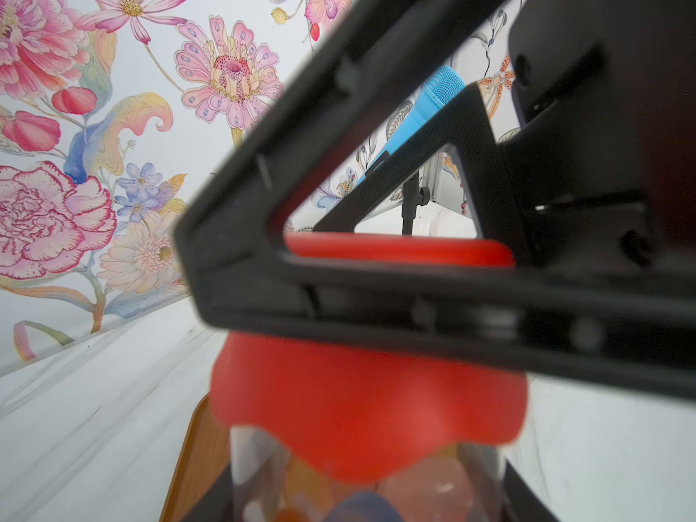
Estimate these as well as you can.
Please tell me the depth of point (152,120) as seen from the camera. Roughly 406 mm from the viewpoint.
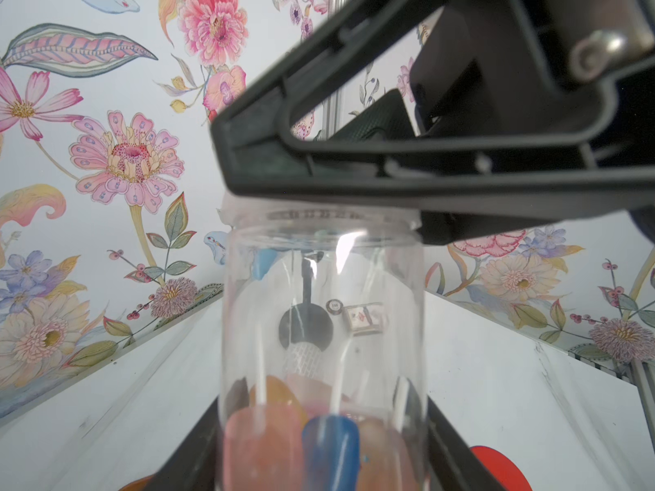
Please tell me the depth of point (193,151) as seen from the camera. Roughly 493 mm from the viewpoint.
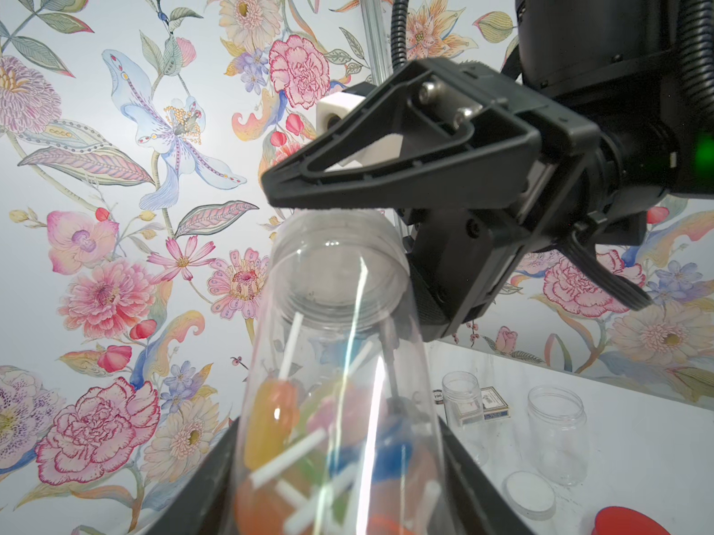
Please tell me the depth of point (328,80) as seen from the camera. Roughly 745 mm from the viewpoint.
